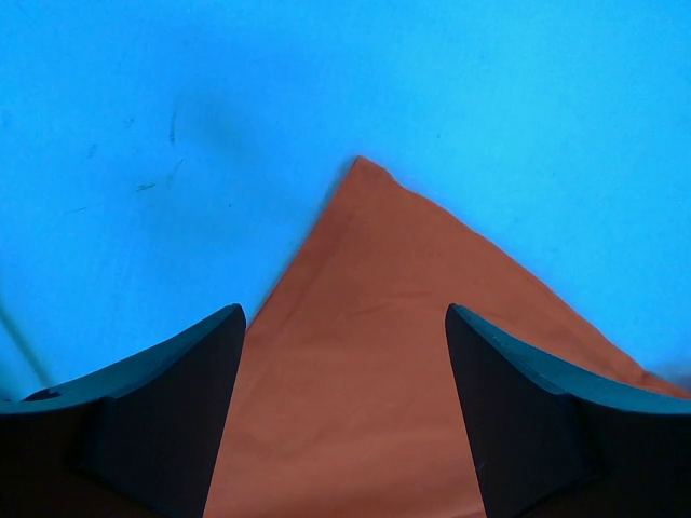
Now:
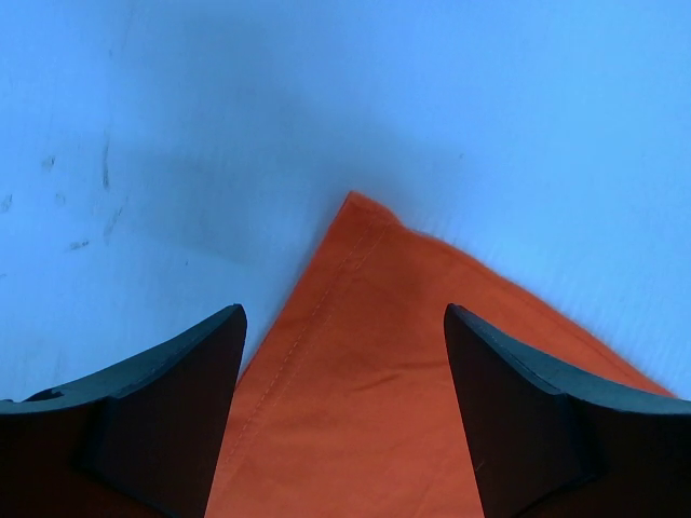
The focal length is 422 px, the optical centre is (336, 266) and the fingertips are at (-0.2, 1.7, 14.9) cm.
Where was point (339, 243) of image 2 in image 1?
[348, 195]
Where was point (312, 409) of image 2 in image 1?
[321, 329]
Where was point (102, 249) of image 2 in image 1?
[164, 191]
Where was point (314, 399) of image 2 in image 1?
[324, 321]
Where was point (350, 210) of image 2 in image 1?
[357, 171]
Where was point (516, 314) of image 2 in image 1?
[482, 256]
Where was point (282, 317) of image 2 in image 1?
[302, 251]
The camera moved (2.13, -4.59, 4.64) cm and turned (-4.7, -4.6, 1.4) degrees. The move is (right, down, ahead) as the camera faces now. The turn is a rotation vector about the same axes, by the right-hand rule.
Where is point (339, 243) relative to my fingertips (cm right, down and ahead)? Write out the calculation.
Same point in image 1: (348, 195)
Lens distortion: small
Without the rotation = (348, 195) rotated by (4.7, 4.6, -1.4) degrees = (380, 158)
Shift in y = 158 - 243 = -85 px
Pixels from centre = 158 - 266 = -108 px
Depth = (focal length * move down - pixels from centre * move ahead) / shift = (422 * (-4.59) - (-108) * 4.64) / (-85) = (-1936.98 - (-501.12)) / (-85) = -1435.86 / (-85) = 16.9 cm
Right of the camera = (x - centre x) * depth / focal length = (339 - 336) * 16.9 / 422 = 0.1 cm
Down from the camera = (y - centre y) * depth / focal length = (243 - 266) * 16.9 / 422 = -0.9 cm
Offset = (right, down, depth) - fingertips = (0.1, -0.9, 16.9) - (-0.2, 1.7, 14.9) = (0.3, -2.6, 2.0) cm
Is that point where the fingertips would close? no
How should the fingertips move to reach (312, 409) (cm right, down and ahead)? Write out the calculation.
Same point in image 1: (321, 329)
Lens distortion: small
Without the rotation = (321, 329) rotated by (4.7, 4.6, -1.4) degrees = (356, 294)
Shift in y = 294 - 409 = -115 px
Pixels from centre = 294 - 266 = 28 px
Depth = (focal length * move down - pixels from centre * move ahead) / shift = (422 * (-4.59) - 28 * 4.64) / (-115) = (-1936.98 - 129.92) / (-115) = -2066.9 / (-115) = 18.0 cm
Right of the camera = (x - centre x) * depth / focal length = (312 - 336) * 18.0 / 422 = -1.0 cm
Down from the camera = (y - centre y) * depth / focal length = (409 - 266) * 18.0 / 422 = 6.1 cm
Offset = (right, down, depth) - fingertips = (-1.0, 6.1, 18.0) - (-0.2, 1.7, 14.9) = (-0.8, 4.4, 3.1) cm
Is that point where the fingertips would close? no
